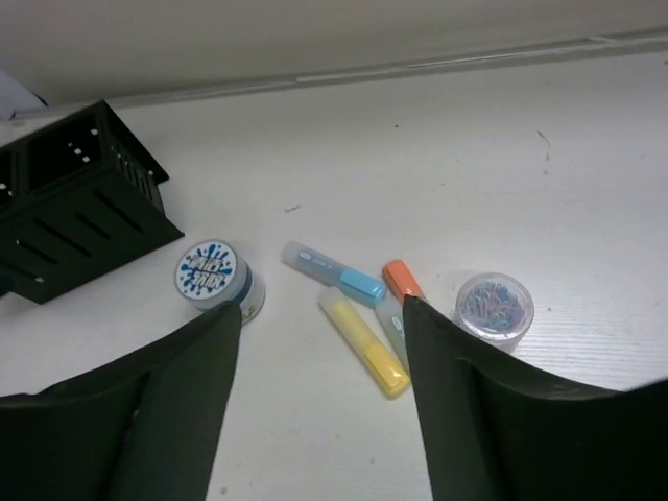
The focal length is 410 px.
nearest to cam (the spot at pixel (227, 97)|the spot at pixel (292, 206)): the spot at pixel (292, 206)
the spot at pixel (557, 314) distance from viewpoint: 36.4 centimeters
distance from camera to the spot at pixel (569, 147): 44.3 centimeters
the spot at pixel (440, 377) or the spot at pixel (634, 268) nearer camera: the spot at pixel (440, 377)
